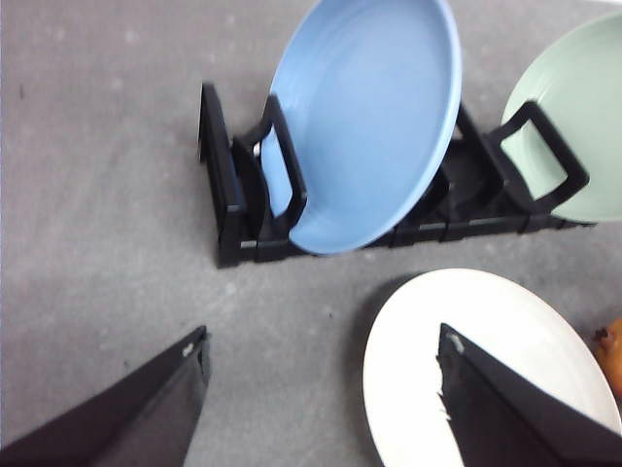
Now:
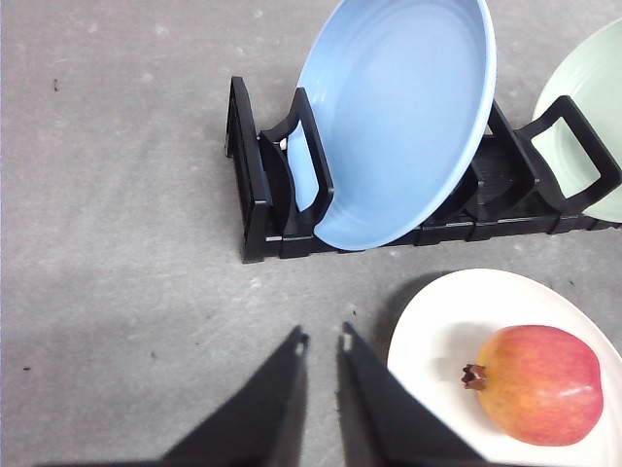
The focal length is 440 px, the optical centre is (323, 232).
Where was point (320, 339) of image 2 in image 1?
[296, 343]
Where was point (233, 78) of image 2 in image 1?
[205, 84]
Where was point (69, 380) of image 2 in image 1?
[39, 393]
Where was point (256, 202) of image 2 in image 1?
[228, 208]
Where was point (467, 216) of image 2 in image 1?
[440, 217]
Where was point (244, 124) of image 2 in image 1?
[216, 130]
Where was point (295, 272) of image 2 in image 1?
[271, 277]
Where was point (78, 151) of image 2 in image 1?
[46, 159]
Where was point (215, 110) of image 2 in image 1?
[186, 116]
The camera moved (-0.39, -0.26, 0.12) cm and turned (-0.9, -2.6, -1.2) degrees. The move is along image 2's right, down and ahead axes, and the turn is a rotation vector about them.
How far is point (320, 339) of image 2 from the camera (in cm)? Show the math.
In image 1: (296, 343)
Lens distortion: small
Corrected for the turn = (296, 343) rotated by (0.9, 2.6, 1.2) degrees = (314, 335)
Parallax in x = 314 − 320 = -6 px, too small to triangulate
Estimated depth ≈ 32.7 cm
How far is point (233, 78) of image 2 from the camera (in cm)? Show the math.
In image 1: (205, 84)
Lens distortion: small
Corrected for the turn = (205, 84) rotated by (0.9, 2.6, 1.2) degrees = (229, 76)
Parallax in x = 229 − 233 = -4 px, too small to triangulate
Estimated depth ≈ 33.9 cm
